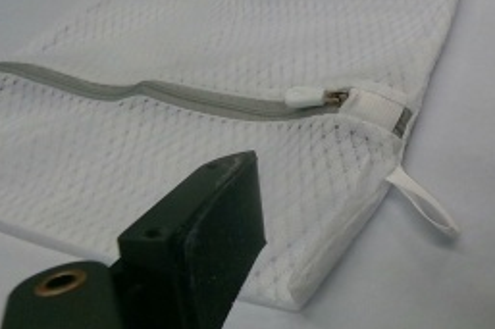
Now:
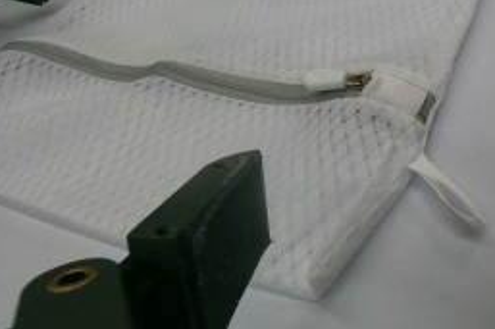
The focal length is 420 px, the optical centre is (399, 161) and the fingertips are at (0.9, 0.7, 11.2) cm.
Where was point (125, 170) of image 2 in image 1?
[110, 188]
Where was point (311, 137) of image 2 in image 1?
[292, 152]
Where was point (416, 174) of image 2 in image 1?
[394, 186]
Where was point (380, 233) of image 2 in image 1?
[359, 245]
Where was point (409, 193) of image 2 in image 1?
[386, 205]
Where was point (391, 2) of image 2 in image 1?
[370, 20]
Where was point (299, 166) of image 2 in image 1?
[281, 181]
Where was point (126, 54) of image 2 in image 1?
[109, 74]
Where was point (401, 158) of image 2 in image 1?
[379, 171]
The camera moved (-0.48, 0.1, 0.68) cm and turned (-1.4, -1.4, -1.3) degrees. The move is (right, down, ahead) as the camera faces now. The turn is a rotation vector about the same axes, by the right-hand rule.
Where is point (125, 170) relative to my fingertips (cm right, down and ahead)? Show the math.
In image 1: (110, 188)
Lens distortion: small
With the camera's turn undone = (110, 188) rotated by (1.4, 1.4, 1.3) degrees = (125, 171)
Shift in y = 171 - 170 = 1 px, too small to triangulate
Estimated depth ~ 18.9 cm
Right of the camera ~ -12.5 cm
Down from the camera ~ 0.4 cm
From the fingertips = (right, down, depth) - fingertips = (-12.5, 0.4, 18.9) - (0.9, 0.7, 11.2) = (-13.4, -0.3, 7.7) cm
Between the fingers? no
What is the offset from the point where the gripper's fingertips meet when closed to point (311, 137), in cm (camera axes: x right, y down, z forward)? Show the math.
In image 1: (292, 152)
Lens distortion: small
With the camera's turn undone = (292, 152) rotated by (1.4, 1.4, 1.3) degrees = (303, 140)
Shift in x = 303 - 311 = -8 px, too small to triangulate
Estimated depth ~ 18.4 cm
Right of the camera = (x - centre x) * depth / focal length = (311 - 399) * 18.4 / 420 = -3.9 cm
Down from the camera = (y - centre y) * depth / focal length = (137 - 161) * 18.4 / 420 = -1.1 cm
From the fingertips = (right, down, depth) - fingertips = (-3.9, -1.1, 18.4) - (0.9, 0.7, 11.2) = (-4.8, -1.8, 7.2) cm
Between the fingers? no
